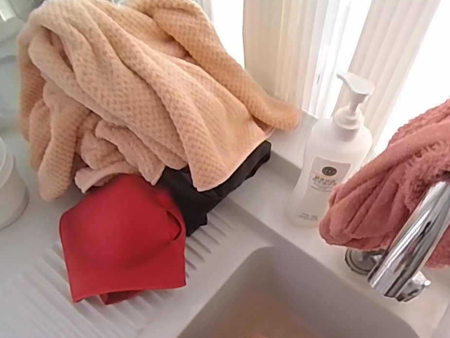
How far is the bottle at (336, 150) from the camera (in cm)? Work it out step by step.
Edges: (368, 80), (300, 225)
Physical size ~ 19.0 cm
Size in pixels = sqrt((368 - 300)**2 + (225 - 80)**2) = 160 px
Focal length ~ 380 px
Depth = focal length * physical size / size in pixels = 380 * 19.0 / 160 = 45.1 cm
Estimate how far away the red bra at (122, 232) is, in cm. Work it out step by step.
Edges: (120, 174), (120, 302)
Physical size ~ 16.6 cm
Size in pixels = 302 - 174 = 128 px
Depth = focal length * physical size / size in pixels = 380 * 16.6 / 128 = 49.3 cm
